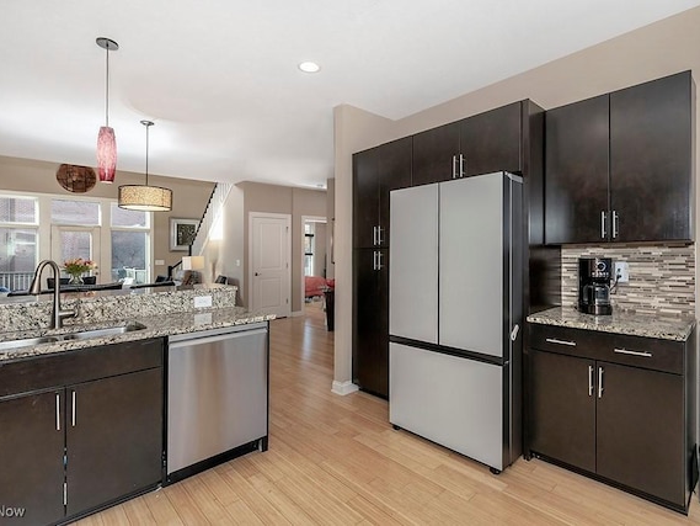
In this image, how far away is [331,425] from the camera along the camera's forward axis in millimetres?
3022

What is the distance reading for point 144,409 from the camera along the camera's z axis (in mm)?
2064

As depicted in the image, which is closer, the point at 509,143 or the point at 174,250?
the point at 509,143

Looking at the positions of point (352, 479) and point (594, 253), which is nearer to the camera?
point (352, 479)

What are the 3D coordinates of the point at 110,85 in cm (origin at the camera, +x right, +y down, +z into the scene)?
(-208, -153, 334)

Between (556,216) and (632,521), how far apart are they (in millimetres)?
1730

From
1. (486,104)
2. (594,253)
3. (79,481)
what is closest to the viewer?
(79,481)

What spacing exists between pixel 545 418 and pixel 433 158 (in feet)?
6.47

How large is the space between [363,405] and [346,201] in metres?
1.92

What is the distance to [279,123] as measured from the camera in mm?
4372

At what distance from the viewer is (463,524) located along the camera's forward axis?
1.90 m

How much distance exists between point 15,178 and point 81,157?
3.56m

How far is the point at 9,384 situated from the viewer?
1687 mm

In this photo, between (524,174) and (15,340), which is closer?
(15,340)

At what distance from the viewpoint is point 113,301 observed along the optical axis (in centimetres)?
242

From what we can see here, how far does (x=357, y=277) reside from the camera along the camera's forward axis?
3736 millimetres

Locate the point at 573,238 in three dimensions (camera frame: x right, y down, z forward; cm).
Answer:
(147, -16, 253)

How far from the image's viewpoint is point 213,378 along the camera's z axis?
230 cm

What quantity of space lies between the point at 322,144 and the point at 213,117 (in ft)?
4.92

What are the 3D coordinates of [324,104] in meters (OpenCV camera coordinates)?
(-0.25, -1.55, 3.76)

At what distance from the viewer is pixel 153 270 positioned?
9757mm

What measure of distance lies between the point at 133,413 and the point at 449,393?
187 centimetres

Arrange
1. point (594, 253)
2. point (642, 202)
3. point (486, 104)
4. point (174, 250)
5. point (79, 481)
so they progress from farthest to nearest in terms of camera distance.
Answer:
point (174, 250) > point (486, 104) > point (594, 253) > point (642, 202) > point (79, 481)
